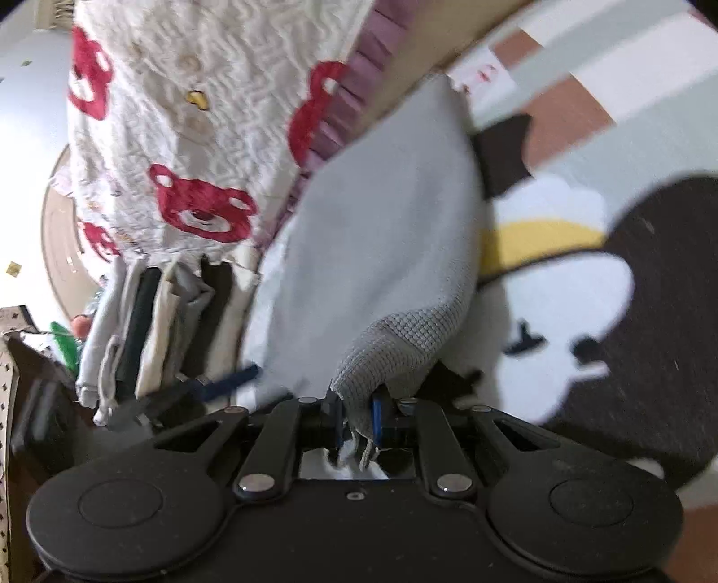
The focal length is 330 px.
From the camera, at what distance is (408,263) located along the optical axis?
216 mm

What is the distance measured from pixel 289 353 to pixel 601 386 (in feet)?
0.876

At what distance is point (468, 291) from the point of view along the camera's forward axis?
0.170 metres

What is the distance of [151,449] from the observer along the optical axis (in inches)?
2.36

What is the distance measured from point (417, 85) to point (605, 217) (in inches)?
13.11

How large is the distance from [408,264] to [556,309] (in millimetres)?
102

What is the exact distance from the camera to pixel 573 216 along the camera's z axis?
0.472 ft

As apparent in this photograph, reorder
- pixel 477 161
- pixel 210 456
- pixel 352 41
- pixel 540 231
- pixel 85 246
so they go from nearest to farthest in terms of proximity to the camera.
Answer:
pixel 210 456 < pixel 540 231 < pixel 477 161 < pixel 352 41 < pixel 85 246

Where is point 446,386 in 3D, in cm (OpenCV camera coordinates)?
(5.3, 4.4, 18.3)

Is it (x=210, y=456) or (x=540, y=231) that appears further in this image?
(x=540, y=231)

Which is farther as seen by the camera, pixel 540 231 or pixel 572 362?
pixel 540 231

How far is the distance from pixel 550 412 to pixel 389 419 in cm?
8.5

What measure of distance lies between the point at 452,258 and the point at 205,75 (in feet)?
1.438

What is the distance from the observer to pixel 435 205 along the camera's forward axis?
0.216 m

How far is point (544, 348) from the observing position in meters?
0.141

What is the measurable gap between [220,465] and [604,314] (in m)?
0.156

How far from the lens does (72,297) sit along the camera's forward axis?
106.2 centimetres

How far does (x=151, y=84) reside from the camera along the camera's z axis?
0.347 m

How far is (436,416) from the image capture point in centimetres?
8.7

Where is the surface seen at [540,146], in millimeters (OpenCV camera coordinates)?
(121, -107, 173)

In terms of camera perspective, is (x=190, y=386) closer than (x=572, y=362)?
No

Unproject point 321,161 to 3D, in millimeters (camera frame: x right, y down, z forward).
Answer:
(-53, -236, 489)

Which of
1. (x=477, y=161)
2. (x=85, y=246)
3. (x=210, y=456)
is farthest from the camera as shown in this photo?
(x=85, y=246)
